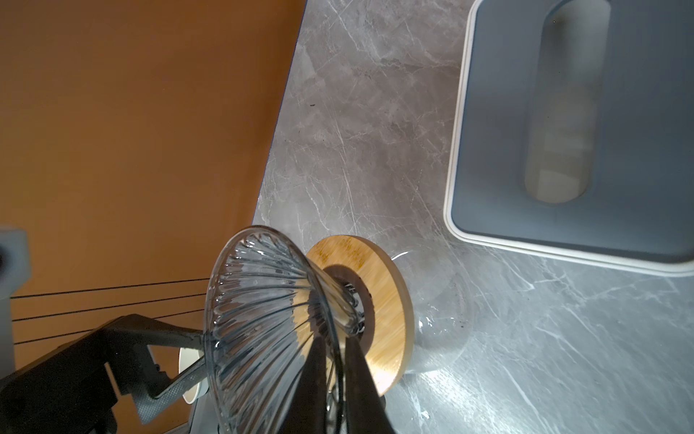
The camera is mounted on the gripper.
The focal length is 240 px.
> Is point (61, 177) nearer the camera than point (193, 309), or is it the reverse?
Point (61, 177)
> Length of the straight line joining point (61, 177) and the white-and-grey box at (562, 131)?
Roughly 22.3 inches
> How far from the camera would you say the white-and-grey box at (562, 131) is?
Roughly 5.8 inches
